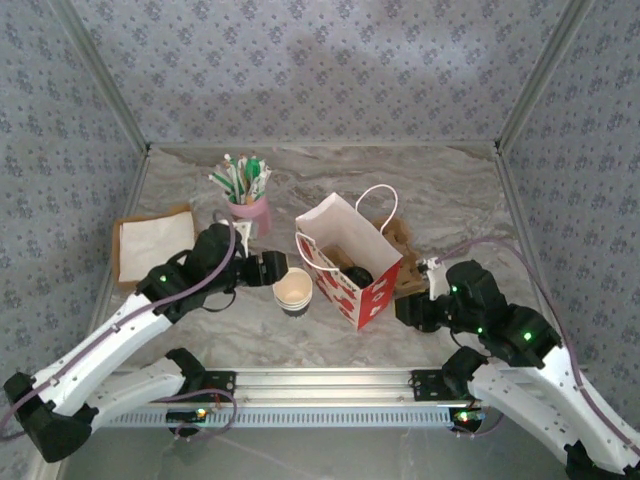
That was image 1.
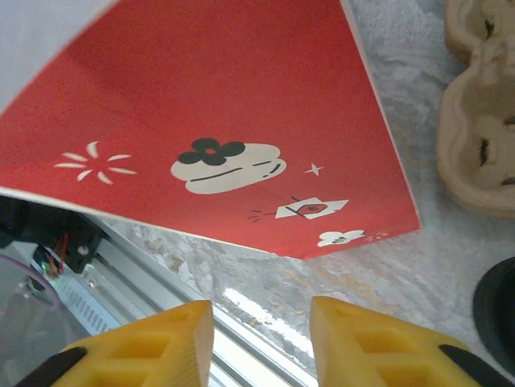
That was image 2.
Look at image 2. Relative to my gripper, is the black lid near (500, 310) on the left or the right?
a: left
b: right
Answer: b
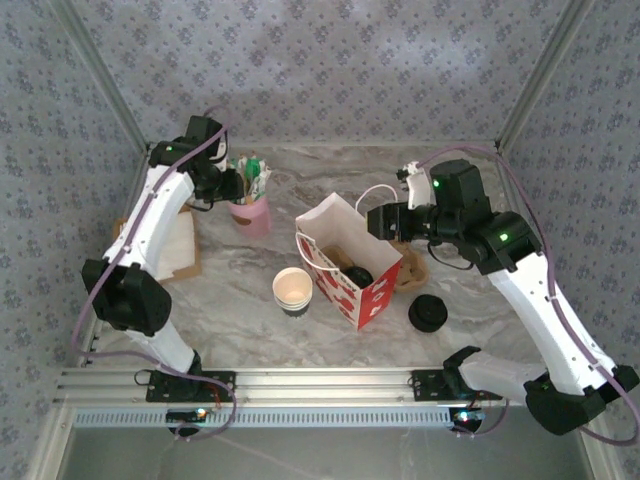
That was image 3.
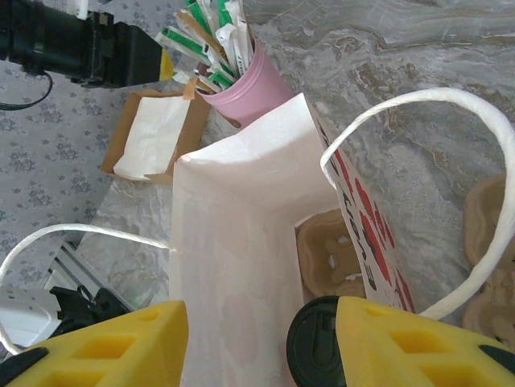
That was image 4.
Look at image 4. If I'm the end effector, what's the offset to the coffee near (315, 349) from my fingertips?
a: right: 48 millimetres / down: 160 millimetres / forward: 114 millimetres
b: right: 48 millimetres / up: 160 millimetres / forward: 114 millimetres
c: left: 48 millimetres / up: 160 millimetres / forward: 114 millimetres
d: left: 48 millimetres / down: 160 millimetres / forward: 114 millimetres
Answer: a
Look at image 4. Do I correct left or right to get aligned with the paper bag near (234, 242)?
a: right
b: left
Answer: b
